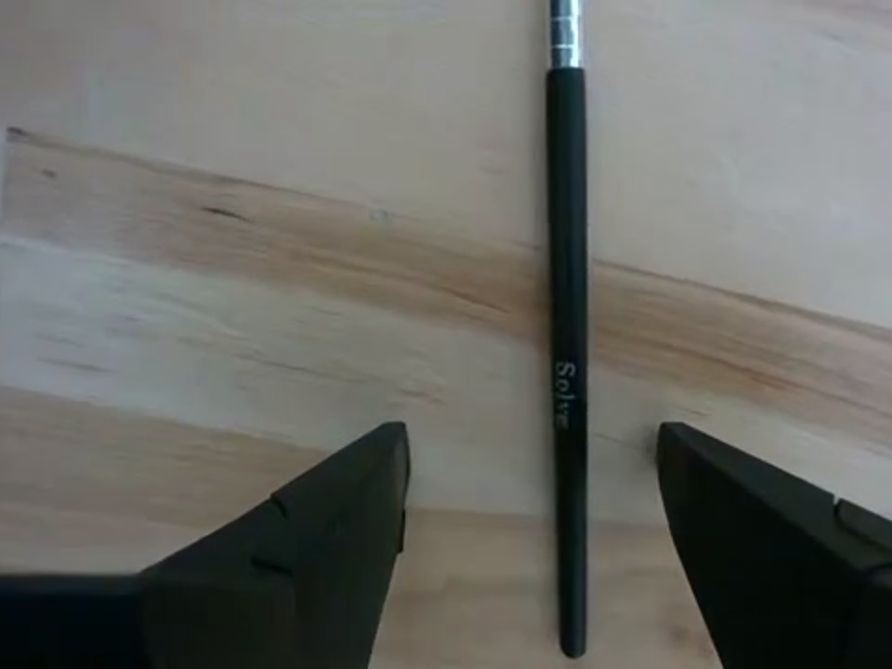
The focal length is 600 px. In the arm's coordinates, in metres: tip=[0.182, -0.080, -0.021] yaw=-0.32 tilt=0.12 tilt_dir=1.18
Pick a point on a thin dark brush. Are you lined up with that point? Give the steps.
Thin dark brush: at (567, 335)
Where the gripper would land: (535, 437)
Offset right in the image ≈ 0.006 m
Offset up in the image ≈ 0.020 m
Image right, in the arm's axes = (cos(yaw), sin(yaw)) = (cos(-0.32), sin(-0.32)) = (0.949, -0.315)
Image up, in the arm's axes = (-sin(yaw), cos(yaw)) = (0.315, 0.949)
Move = offset right · image right + offset up · image up = 0.006 · (0.949, -0.315) + 0.020 · (0.315, 0.949) = (0.012, 0.017) m
Target = tip + move = (0.182, -0.080) + (0.012, 0.017) = (0.194, -0.063) m
Distance to move = √(0.012² + 0.017²) = 0.021 m
Lined up (within 0.02 m)? 0.021 ≥ 0.02, so no
